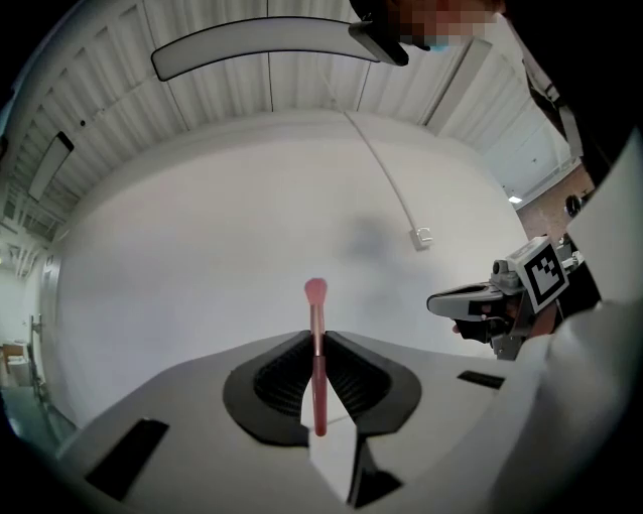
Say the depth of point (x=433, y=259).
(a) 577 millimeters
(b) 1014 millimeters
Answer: (a) 577 millimeters
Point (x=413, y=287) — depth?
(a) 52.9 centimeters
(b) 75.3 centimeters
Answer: (a) 52.9 centimeters
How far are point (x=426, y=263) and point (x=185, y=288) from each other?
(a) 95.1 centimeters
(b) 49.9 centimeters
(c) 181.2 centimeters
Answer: (a) 95.1 centimeters
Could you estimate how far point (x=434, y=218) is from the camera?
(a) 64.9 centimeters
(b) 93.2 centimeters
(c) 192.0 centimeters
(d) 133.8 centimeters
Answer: (a) 64.9 centimeters
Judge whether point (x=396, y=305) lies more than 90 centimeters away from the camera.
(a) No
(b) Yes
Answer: (a) No
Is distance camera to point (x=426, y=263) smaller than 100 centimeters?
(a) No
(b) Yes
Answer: (b) Yes
